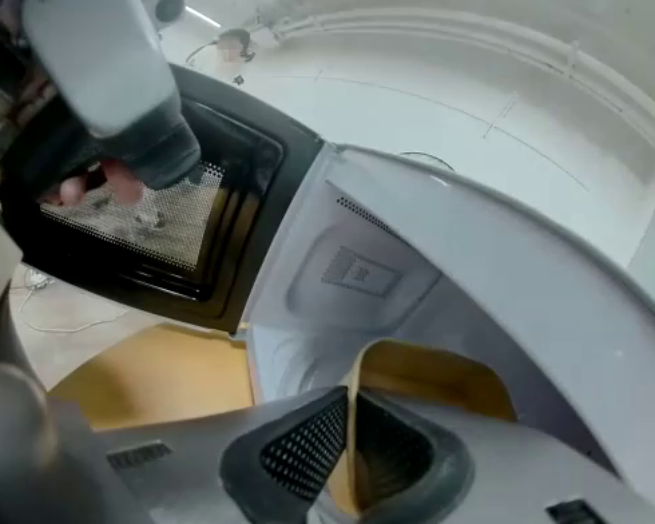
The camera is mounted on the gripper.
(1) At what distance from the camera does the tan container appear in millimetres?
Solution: about 131 millimetres
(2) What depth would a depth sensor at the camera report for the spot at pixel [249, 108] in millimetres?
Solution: about 130 millimetres
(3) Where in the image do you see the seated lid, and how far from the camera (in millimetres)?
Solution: I don't see the seated lid anywhere in the frame.
